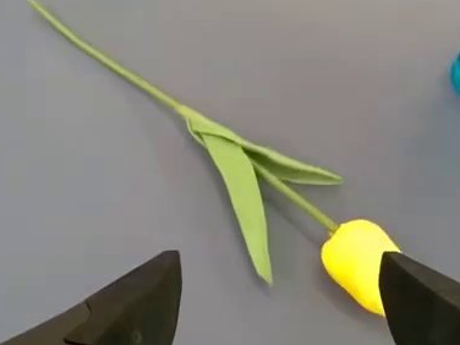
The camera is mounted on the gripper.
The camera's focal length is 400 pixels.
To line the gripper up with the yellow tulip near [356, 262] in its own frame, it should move 0.039 meters to the right and 0.034 meters down.
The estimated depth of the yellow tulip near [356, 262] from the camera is 0.182 meters.
